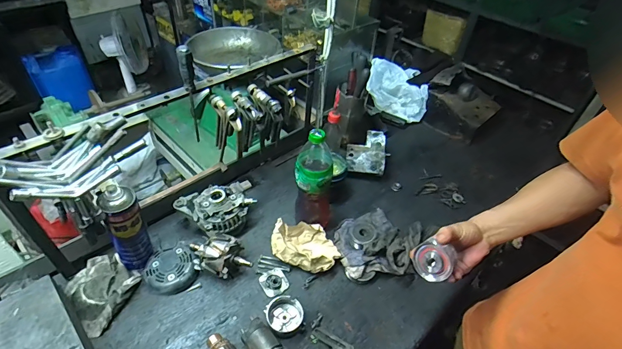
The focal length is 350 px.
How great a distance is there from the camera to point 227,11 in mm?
1340

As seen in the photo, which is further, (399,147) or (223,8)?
(223,8)

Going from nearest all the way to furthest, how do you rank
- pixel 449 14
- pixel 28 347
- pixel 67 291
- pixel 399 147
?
pixel 28 347, pixel 67 291, pixel 399 147, pixel 449 14

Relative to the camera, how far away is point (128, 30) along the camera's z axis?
230.2cm

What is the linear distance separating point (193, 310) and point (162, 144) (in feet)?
2.385

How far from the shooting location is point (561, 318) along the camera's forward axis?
0.478 m

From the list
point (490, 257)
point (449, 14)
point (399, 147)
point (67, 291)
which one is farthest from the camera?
point (449, 14)

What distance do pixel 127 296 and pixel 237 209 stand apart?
0.270 m

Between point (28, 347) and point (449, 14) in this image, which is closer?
point (28, 347)

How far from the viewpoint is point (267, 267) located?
755 millimetres

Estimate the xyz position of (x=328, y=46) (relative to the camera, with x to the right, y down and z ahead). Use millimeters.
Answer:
(42, -310, 849)

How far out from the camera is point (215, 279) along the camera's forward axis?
735 millimetres

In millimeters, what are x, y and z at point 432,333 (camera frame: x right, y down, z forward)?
(305, 400, 871)

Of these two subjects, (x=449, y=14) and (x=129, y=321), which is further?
(x=449, y=14)

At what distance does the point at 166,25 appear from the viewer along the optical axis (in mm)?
1685

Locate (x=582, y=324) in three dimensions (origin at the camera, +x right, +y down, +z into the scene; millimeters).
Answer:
(351, 195, 447)

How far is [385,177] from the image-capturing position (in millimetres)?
973

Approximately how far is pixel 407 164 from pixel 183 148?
695 millimetres

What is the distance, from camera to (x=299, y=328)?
669 mm

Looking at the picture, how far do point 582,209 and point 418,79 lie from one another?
702mm

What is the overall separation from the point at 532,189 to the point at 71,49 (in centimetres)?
271.2

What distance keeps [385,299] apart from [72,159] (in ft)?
2.062

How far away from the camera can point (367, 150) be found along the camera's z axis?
94.4 centimetres
